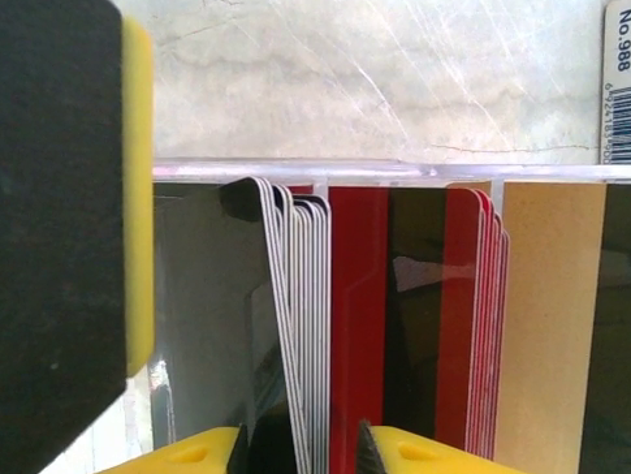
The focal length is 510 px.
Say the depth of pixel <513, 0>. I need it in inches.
around 6.3 in
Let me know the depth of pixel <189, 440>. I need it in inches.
around 3.2 in
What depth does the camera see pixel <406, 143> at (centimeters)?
around 15.3 cm
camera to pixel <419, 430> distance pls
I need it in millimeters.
around 97 mm
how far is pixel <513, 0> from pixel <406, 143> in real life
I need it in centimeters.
around 5.6 cm
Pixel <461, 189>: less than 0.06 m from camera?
no
